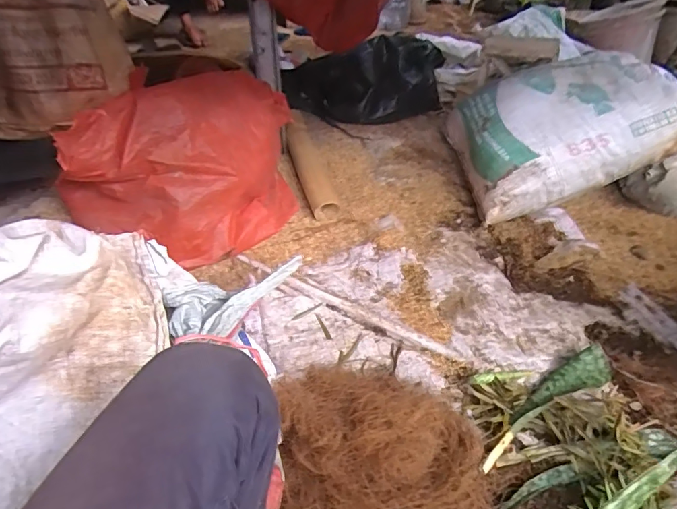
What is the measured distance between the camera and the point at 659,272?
1134mm

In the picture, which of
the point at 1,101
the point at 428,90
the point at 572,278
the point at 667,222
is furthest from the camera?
the point at 428,90

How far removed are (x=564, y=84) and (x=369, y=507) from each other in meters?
1.15

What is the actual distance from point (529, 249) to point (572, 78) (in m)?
0.47

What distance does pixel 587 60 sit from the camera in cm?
130.2

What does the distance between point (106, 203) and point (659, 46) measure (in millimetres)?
1944

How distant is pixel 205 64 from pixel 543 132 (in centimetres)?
83.6

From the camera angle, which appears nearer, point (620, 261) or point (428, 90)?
point (620, 261)

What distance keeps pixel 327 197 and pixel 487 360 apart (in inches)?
26.02

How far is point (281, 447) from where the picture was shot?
70.0 cm

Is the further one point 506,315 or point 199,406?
point 506,315

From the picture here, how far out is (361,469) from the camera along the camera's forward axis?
2.229ft

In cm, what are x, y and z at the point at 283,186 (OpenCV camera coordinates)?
(-15.4, -19.0, 132.5)

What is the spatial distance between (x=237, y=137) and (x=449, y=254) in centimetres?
58.6

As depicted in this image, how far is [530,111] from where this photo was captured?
1222 millimetres

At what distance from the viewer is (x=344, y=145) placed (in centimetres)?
155.3

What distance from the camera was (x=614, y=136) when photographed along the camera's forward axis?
1185 mm

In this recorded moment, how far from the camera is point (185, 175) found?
3.290 ft

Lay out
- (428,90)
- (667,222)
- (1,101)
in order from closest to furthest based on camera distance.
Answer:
1. (1,101)
2. (667,222)
3. (428,90)

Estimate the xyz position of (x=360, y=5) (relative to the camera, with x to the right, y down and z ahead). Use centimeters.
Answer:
(5.9, -67.7, 131.0)

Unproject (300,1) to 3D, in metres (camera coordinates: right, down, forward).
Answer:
(-0.092, -0.615, 1.169)

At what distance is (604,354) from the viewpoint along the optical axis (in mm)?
913

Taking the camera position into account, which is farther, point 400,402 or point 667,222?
point 667,222
